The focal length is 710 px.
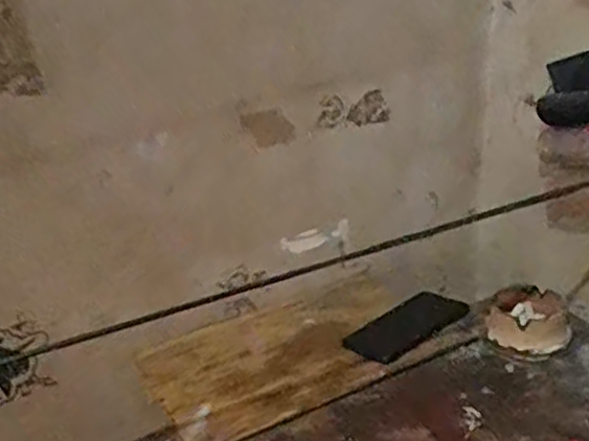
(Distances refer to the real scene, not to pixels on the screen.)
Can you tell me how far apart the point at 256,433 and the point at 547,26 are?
0.635m

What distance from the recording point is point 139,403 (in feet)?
2.991

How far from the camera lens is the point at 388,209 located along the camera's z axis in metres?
1.034

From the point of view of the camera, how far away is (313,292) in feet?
3.322

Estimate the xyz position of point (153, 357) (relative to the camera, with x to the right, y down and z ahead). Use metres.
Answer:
(-0.178, 0.173, 0.892)

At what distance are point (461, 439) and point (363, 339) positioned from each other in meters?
0.188

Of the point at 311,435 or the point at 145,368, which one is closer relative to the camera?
the point at 311,435

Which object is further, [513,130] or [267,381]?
[513,130]

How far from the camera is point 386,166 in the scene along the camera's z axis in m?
1.000

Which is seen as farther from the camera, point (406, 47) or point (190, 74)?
point (406, 47)

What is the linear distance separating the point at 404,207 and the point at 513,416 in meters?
0.394

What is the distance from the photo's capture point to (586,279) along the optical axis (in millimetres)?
924

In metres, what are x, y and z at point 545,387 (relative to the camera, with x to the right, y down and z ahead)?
(0.267, 0.178, 0.754)

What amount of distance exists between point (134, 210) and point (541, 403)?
0.514 meters

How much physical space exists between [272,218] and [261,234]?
27 millimetres

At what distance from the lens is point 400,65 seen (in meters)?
0.935

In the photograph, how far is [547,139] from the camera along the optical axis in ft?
2.935

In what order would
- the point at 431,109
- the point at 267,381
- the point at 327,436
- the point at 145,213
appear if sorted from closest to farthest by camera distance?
the point at 327,436
the point at 267,381
the point at 145,213
the point at 431,109

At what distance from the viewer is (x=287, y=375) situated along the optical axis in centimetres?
80.8

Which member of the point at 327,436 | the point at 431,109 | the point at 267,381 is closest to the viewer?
the point at 327,436

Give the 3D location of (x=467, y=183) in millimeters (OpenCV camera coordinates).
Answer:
(254, -55, 1041)

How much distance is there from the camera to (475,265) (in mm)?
1073

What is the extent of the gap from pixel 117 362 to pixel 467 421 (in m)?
0.427
